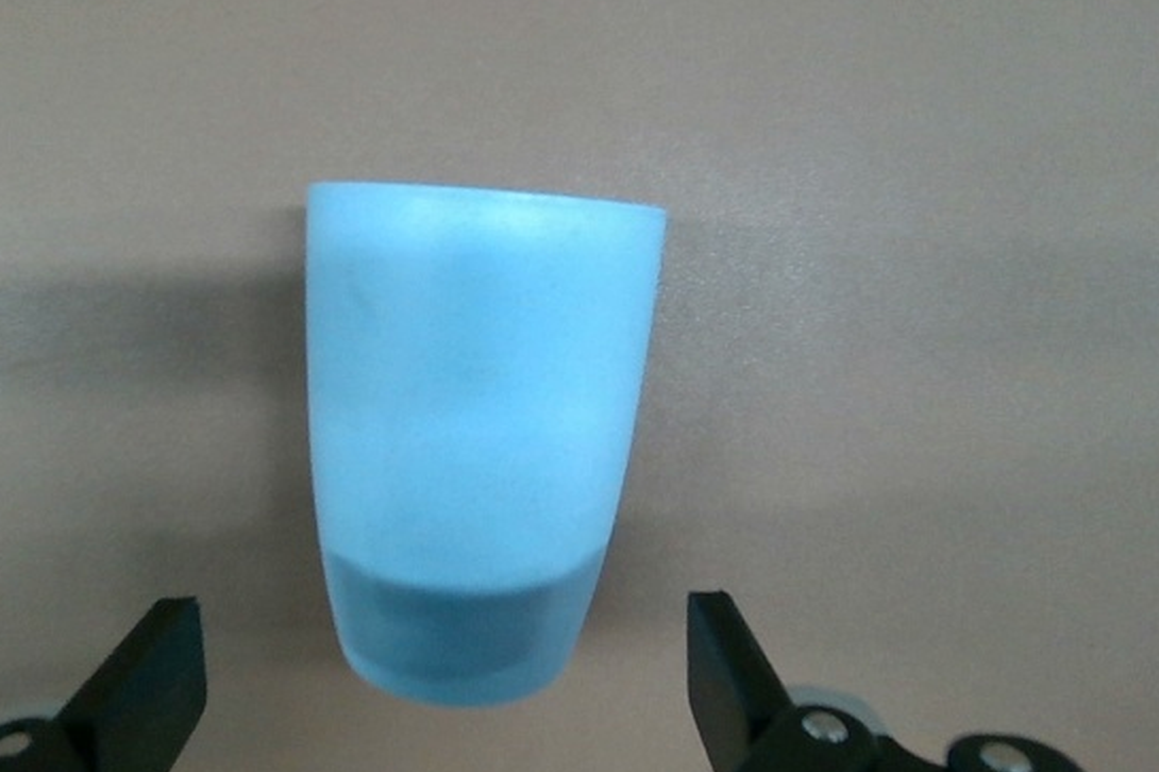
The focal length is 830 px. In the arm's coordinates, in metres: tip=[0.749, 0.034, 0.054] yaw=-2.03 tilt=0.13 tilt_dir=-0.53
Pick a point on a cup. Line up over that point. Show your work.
Cup: pixel (477, 434)
Going straight down, the gripper lands at: (446, 609)
Gap right in the picture: about 0.007 m
Gap up in the picture: about 0.037 m
Picture right, in the arm's axes = (cos(yaw), sin(yaw)) = (cos(-2.03), sin(-2.03)) = (-0.443, -0.896)
Picture up, in the arm's axes = (-sin(yaw), cos(yaw)) = (0.896, -0.443)
Move = gap right * picture right + gap up * picture up = 0.007 * (-0.443, -0.896) + 0.037 * (0.896, -0.443) = (0.030, -0.023) m
Goal = tip + move = (0.749, 0.034) + (0.030, -0.023) = (0.779, 0.011) m
Length of the move = sqrt(0.030^2 + (-0.023)^2) = 0.038 m
Lined up before the move (within 0.02 m)? 0.038 >= 0.02, so no
